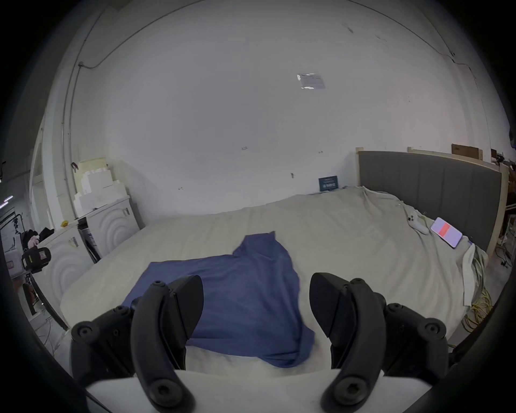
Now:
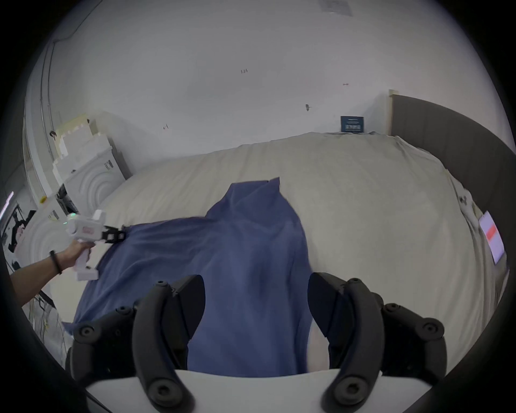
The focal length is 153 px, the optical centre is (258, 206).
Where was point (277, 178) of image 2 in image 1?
[273, 231]
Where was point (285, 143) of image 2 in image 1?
[277, 206]
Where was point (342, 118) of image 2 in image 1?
[319, 179]
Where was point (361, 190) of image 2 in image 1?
[327, 232]
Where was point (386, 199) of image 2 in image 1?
[343, 234]
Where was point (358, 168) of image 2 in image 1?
[327, 218]
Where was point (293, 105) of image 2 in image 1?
[281, 174]
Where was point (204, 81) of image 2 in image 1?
[214, 154]
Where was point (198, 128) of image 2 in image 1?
[209, 192]
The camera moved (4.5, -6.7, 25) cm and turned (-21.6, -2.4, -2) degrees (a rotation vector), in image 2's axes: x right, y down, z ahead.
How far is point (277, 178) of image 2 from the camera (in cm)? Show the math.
Match in image 1: (273, 231)
Lens distortion: small
Without the rotation = (273, 231) rotated by (21.6, 2.4, 2) degrees = (280, 173)
Shift in y = 173 − 178 = -5 px, too small to triangulate
Estimated depth ≈ 45.8 cm
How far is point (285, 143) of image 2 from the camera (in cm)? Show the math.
Match in image 1: (277, 206)
Lens distortion: small
Without the rotation = (277, 206) rotated by (21.6, 2.4, 2) degrees = (286, 146)
Shift in y = 146 − 143 = 3 px, too small to triangulate
Estimated depth ≈ 73.8 cm
